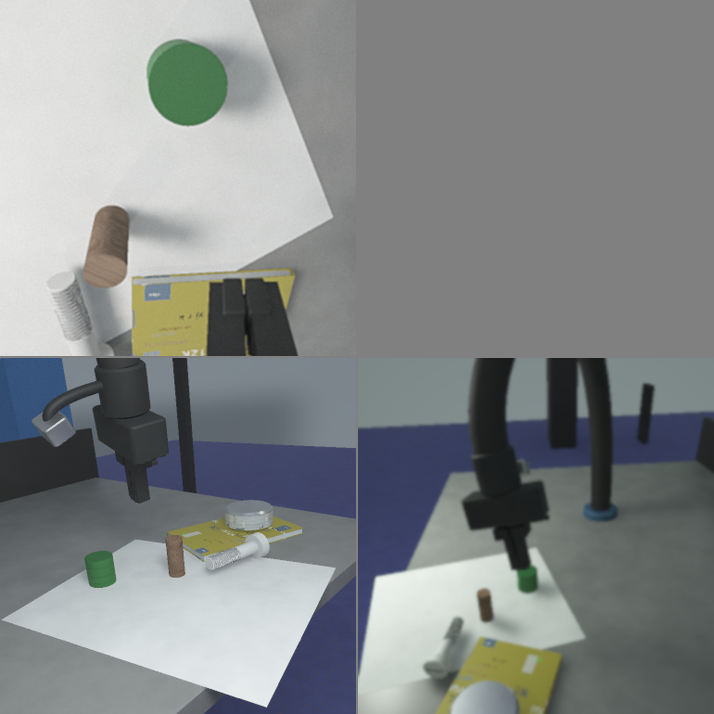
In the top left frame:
farther one between the bolt @ (79, 338) and the cylinder @ (186, 82): the bolt
the surface at (126, 254) depth estimate: 8 inches
estimated depth of the surface at (258, 229): 10 inches
the surface at (314, 225) camera range: 10 inches
the surface at (131, 76)/the book @ (177, 330) closer to camera: the surface at (131, 76)
the surface at (258, 229) to the cylinder @ (186, 82) dist: 5 inches
straight-line distance the bolt @ (79, 338) to the surface at (314, 225): 8 inches
the surface at (336, 302) camera depth: 12 inches
